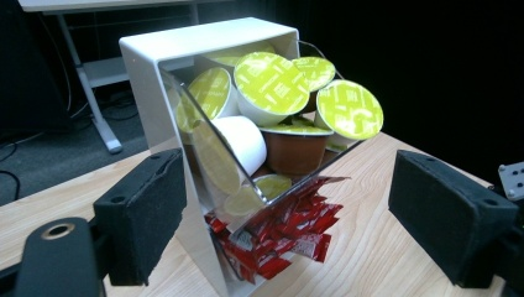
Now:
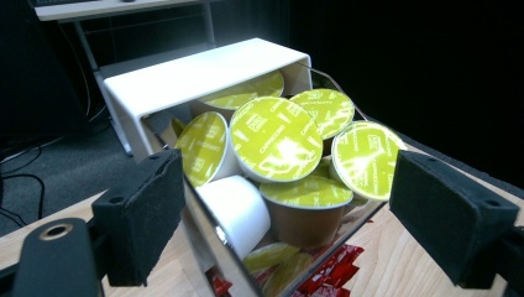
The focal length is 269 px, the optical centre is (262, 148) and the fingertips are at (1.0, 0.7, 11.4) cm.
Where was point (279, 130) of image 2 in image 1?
[274, 77]
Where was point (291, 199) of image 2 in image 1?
[284, 130]
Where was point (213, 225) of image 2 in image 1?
[225, 146]
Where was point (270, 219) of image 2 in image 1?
[266, 150]
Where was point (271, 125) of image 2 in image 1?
[268, 73]
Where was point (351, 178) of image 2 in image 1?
[332, 121]
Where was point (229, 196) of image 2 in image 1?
[234, 128]
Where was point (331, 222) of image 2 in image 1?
[317, 150]
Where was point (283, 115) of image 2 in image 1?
[277, 67]
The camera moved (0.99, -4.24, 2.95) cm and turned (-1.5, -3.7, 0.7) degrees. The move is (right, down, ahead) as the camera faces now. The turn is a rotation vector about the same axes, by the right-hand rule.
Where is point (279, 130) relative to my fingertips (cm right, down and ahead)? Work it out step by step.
Match in image 1: (274, 77)
Lens distortion: small
Corrected for the turn = (274, 77) rotated by (1.5, 3.7, -0.7) degrees = (291, 69)
Parallax in y = 69 − 130 = -61 px
Pixels from centre = 69 − 148 = -79 px
Depth = (focal length × move down − pixels from centre × move ahead) / parallax = (269 × (-4.24) − (-79) × 2.95) / (-61) = (-1140.56 − (-233.05)) / (-61) = -907.51 / (-61) = 14.9 cm
Right of the camera = (x − centre x) × depth / focal length = (279 − 262) × 14.9 / 269 = 0.9 cm
Down from the camera = (y − centre y) × depth / focal length = (130 − 148) × 14.9 / 269 = -1.0 cm
Offset = (right, down, depth) − fingertips = (0.9, -1.0, 14.9) − (1.0, 0.7, 11.4) = (-0.1, -1.7, 3.5) cm
Would the fingertips close on that exact spot? no
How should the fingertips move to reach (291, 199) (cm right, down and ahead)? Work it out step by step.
Match in image 1: (284, 130)
Lens distortion: small
Corrected for the turn = (284, 130) rotated by (1.5, 3.7, -0.7) degrees = (301, 122)
Parallax in y = 122 − 199 = -77 px
Pixels from centre = 122 − 148 = -26 px
Depth = (focal length × move down − pixels from centre × move ahead) / parallax = (269 × (-4.24) − (-26) × 2.95) / (-77) = (-1140.56 − (-76.7)) / (-77) = -1063.86 / (-77) = 13.8 cm
Right of the camera = (x − centre x) × depth / focal length = (291 − 262) × 13.8 / 269 = 1.5 cm
Down from the camera = (y − centre y) × depth / focal length = (199 − 148) × 13.8 / 269 = 2.6 cm
Offset = (right, down, depth) − fingertips = (1.5, 2.6, 13.8) − (1.0, 0.7, 11.4) = (0.5, 1.9, 2.4) cm
Would the fingertips close on that exact spot? no
